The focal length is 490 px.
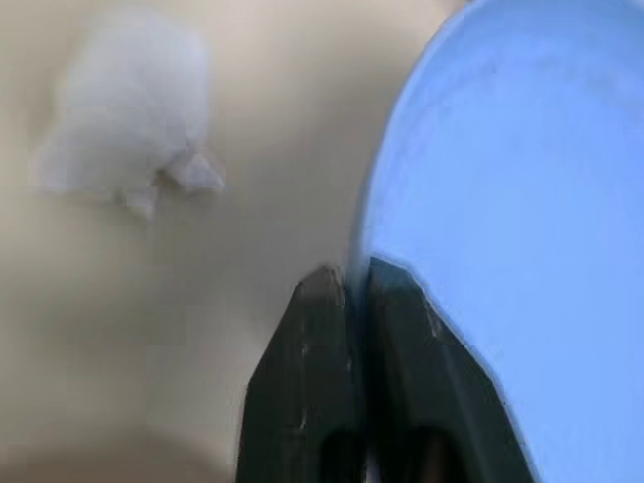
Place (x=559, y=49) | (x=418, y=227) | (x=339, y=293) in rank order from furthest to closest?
1. (x=559, y=49)
2. (x=418, y=227)
3. (x=339, y=293)

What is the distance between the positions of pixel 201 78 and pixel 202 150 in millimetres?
27

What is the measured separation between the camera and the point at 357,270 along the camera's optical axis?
87 mm

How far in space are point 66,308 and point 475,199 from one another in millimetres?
121

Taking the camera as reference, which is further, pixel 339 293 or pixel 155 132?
pixel 155 132

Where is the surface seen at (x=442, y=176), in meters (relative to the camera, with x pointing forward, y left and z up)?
(0.129, -0.031, 0.017)

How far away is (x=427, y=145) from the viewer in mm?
127

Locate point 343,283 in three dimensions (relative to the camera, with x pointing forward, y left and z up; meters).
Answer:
(0.085, -0.004, -0.007)

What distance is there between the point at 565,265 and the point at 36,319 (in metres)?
0.155

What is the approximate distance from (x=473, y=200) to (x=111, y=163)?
11.1 cm

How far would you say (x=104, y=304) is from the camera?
0.481ft

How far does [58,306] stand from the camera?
138 mm

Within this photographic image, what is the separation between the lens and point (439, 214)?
0.127 m

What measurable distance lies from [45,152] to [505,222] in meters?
0.137

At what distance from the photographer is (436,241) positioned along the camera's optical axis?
0.406 feet

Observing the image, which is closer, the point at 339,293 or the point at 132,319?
the point at 339,293

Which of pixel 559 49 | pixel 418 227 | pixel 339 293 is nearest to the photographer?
pixel 339 293

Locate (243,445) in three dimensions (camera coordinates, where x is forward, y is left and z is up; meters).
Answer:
(0.059, 0.010, -0.025)

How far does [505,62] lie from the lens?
142 millimetres

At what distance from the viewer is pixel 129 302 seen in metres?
0.152

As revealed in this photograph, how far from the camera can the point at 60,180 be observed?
14.4 centimetres

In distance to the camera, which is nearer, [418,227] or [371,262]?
[371,262]
